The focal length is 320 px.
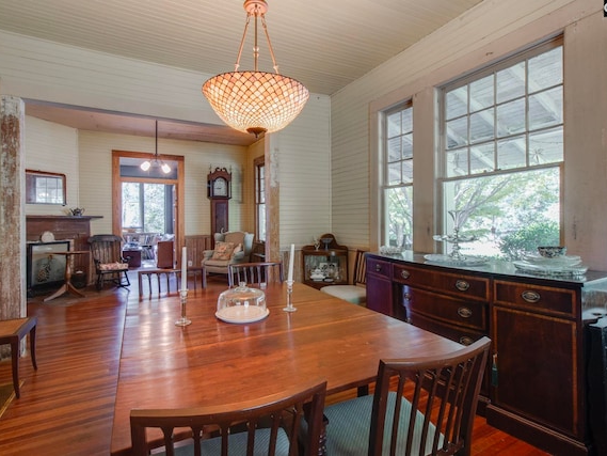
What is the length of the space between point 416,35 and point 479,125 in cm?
114

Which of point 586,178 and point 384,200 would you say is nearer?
point 586,178

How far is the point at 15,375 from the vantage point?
2313mm

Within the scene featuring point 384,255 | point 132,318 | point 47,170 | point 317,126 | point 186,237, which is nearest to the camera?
point 132,318

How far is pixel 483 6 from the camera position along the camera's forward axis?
2.74 metres

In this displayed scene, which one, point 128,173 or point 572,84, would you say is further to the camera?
point 128,173

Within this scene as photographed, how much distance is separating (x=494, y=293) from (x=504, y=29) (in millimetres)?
2110

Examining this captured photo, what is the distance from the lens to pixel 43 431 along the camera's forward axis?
1.97m

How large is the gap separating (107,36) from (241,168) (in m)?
4.89

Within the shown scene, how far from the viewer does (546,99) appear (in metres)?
2.43

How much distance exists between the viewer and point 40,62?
3.14 metres

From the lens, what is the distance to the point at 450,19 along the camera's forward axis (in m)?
2.98

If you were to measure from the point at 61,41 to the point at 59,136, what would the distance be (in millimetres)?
3565

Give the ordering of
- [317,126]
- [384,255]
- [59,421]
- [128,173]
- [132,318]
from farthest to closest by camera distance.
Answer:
[128,173] > [317,126] > [384,255] > [59,421] > [132,318]

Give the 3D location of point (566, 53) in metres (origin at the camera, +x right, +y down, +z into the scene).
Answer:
(1.79, -1.18, 2.23)

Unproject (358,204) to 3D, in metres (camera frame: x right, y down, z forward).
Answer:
(0.73, -0.31, 4.26)

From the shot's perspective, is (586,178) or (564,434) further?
(586,178)

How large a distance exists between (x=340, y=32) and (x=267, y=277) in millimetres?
2557

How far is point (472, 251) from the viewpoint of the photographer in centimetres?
300

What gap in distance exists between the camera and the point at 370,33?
124 inches

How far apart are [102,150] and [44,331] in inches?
166

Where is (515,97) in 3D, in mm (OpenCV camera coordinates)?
(1685, -1035, 2602)

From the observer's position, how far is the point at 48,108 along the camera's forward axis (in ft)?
16.9
